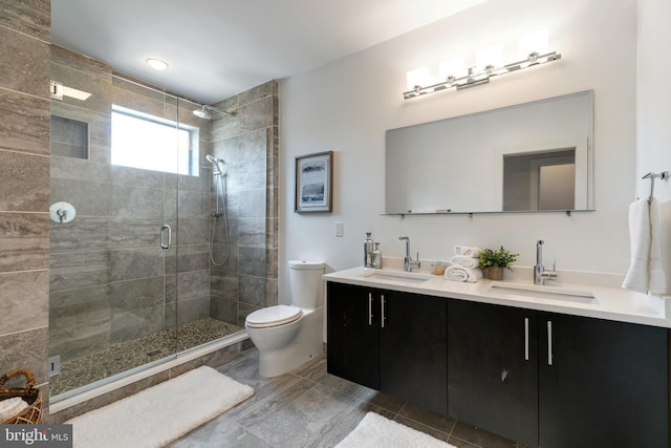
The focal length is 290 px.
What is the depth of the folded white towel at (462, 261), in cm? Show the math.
Edge pixels: (451, 259), (479, 264)
Actual span ≈ 17.3 cm
Span in pixels = sqrt((479 - 451)^2 + (264 - 259)^2) = 28 px
Distance from the camera = focal length * actual span / span in pixels = 290 * 17.3 / 28 = 179.2 cm
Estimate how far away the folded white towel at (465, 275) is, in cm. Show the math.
Edge pixels: (444, 271), (481, 276)
Actual span ≈ 22.6 cm
Span in pixels = sqrt((481 - 444)^2 + (276 - 271)^2) = 37 px
Distance from the camera = focal length * actual span / span in pixels = 290 * 22.6 / 37 = 177.1 cm
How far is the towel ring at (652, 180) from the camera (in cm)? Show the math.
Edge pixels: (670, 172), (648, 197)
Actual span ≈ 13.2 cm
Span in pixels = sqrt((670 - 648)^2 + (197 - 172)^2) = 33 px
Distance from the camera = focal length * actual span / span in pixels = 290 * 13.2 / 33 = 116.0 cm
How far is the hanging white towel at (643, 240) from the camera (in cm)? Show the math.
Edge pixels: (646, 198), (646, 293)
Actual span ≈ 35.8 cm
Span in pixels = 293 - 198 = 95 px
Distance from the camera = focal length * actual span / span in pixels = 290 * 35.8 / 95 = 109.3 cm
